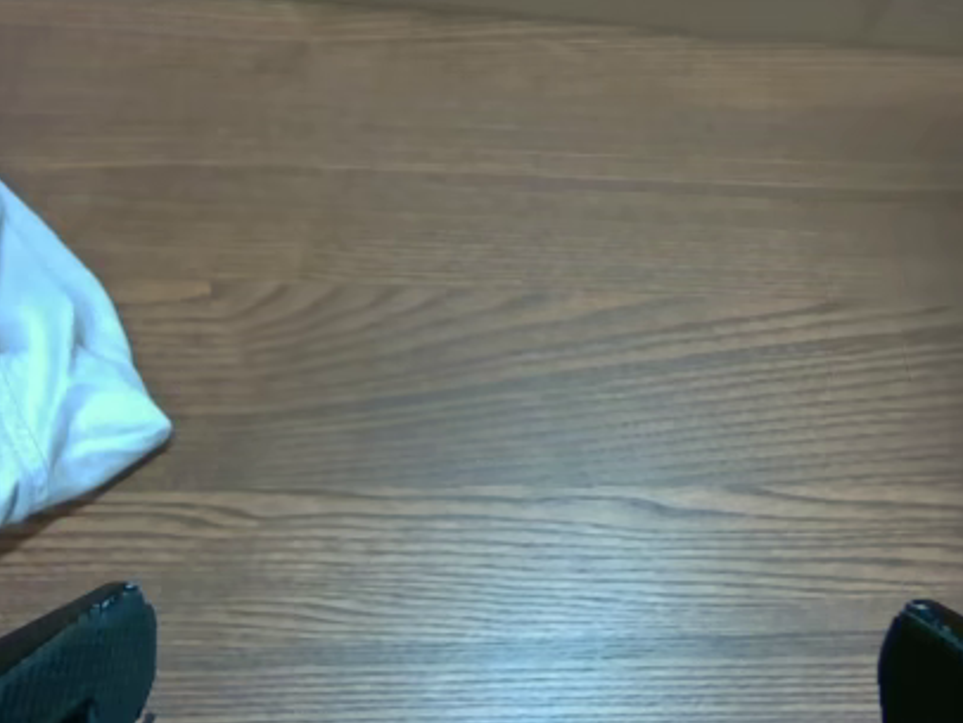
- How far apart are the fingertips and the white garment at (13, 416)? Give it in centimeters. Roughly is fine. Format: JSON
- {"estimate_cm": 31}
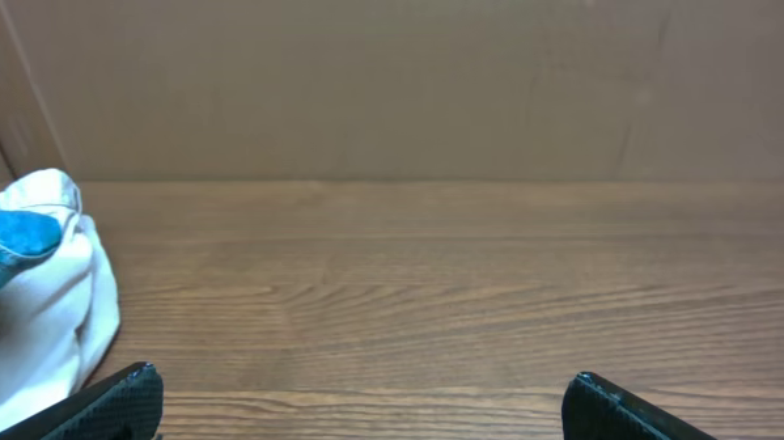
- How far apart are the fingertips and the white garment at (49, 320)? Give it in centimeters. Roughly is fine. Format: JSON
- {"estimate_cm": 31}
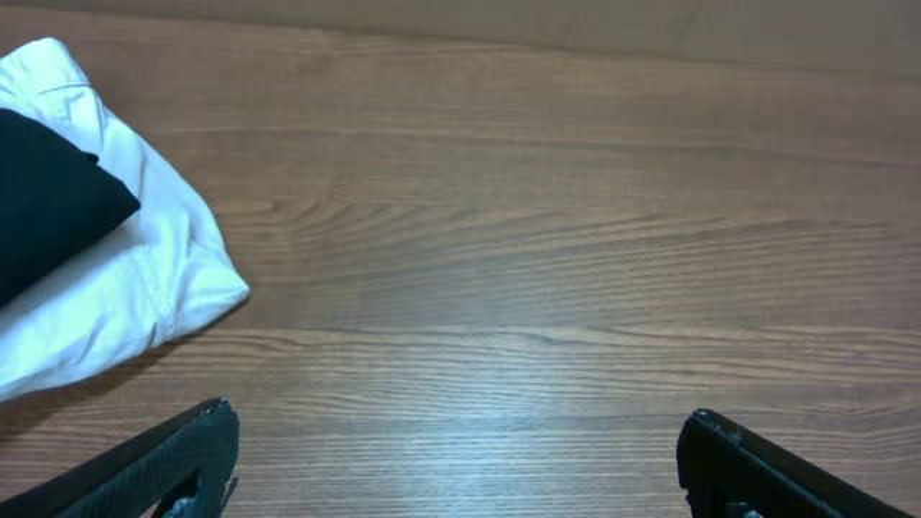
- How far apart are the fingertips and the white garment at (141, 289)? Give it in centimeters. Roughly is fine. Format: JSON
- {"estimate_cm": 30}
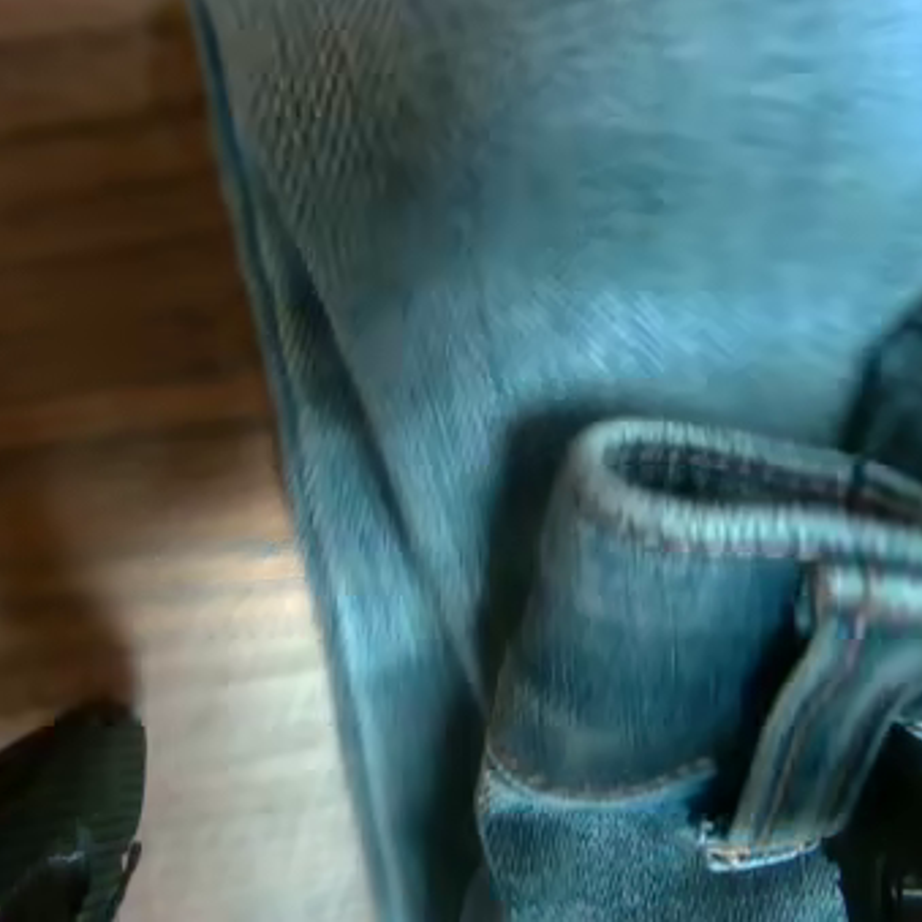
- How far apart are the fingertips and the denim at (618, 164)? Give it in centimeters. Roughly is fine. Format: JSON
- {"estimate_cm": 6}
